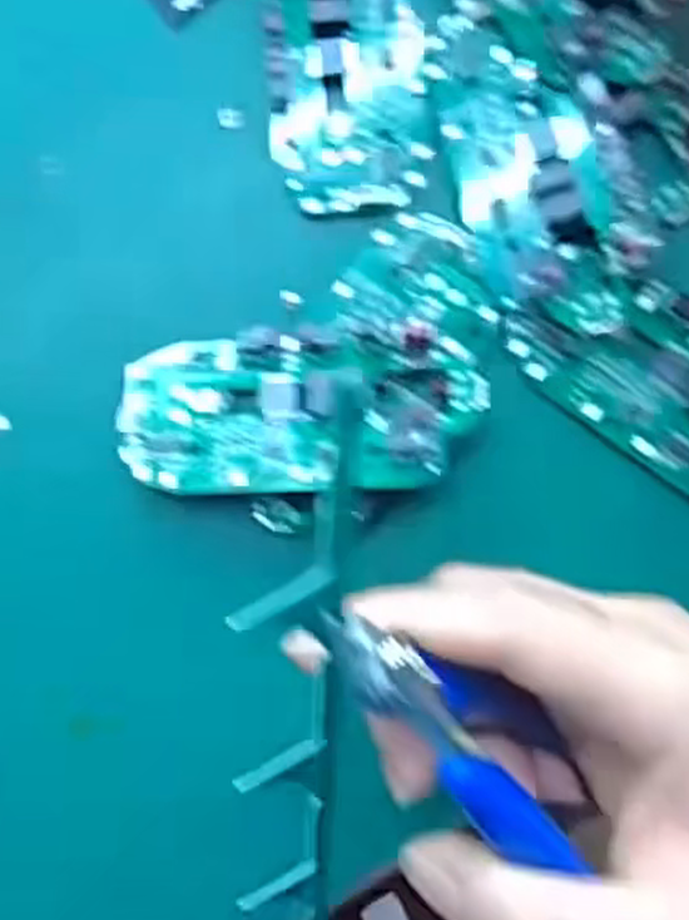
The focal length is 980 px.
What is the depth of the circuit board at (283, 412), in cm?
26.9
